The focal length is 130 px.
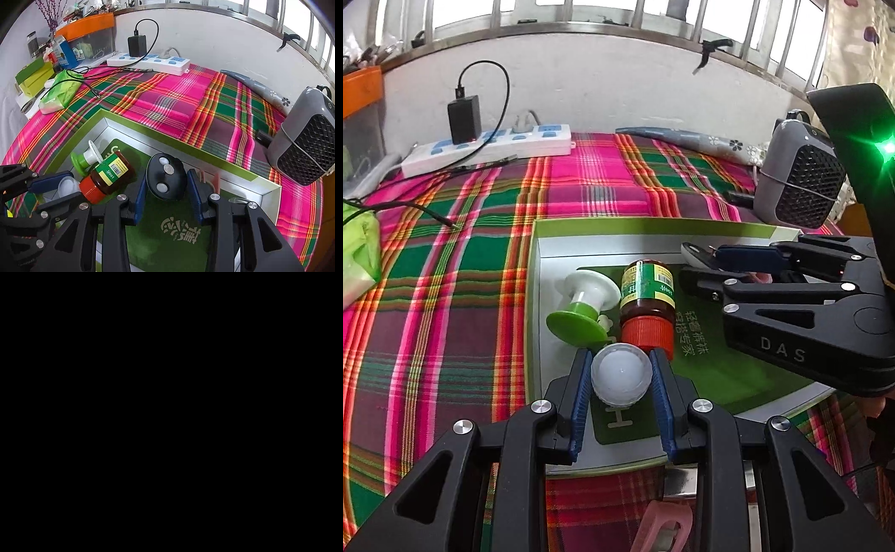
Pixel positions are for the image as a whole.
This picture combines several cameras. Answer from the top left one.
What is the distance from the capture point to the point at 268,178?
0.428 ft

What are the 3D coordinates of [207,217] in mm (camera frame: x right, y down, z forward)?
(24, 46, 64)

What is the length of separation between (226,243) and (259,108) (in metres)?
0.278

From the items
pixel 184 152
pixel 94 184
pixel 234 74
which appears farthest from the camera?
pixel 234 74

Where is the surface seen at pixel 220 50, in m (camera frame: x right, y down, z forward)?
(0.191, -0.317, 0.346)

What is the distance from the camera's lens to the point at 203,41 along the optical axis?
1.126ft

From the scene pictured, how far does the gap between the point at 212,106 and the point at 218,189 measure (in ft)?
0.503

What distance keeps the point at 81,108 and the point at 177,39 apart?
0.412 metres

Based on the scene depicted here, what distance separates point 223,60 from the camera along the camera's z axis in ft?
1.205

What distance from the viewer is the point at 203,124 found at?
7.13 inches

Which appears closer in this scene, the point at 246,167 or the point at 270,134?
the point at 246,167

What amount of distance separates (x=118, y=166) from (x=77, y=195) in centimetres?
4.9

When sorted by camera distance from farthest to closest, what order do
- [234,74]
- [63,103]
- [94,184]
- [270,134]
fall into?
[234,74]
[63,103]
[270,134]
[94,184]

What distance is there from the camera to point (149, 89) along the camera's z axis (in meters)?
0.239

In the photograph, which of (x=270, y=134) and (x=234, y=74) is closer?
(x=270, y=134)

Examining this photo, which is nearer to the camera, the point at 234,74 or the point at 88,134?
the point at 88,134

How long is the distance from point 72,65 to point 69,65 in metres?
0.019

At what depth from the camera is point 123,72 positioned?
29.9cm

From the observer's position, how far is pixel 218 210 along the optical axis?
0.208ft

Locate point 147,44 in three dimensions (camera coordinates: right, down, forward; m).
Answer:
(-0.082, -0.400, 0.424)

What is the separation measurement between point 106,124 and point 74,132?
6.4 cm

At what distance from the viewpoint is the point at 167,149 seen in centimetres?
14.1

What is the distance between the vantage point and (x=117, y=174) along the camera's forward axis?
0.107m
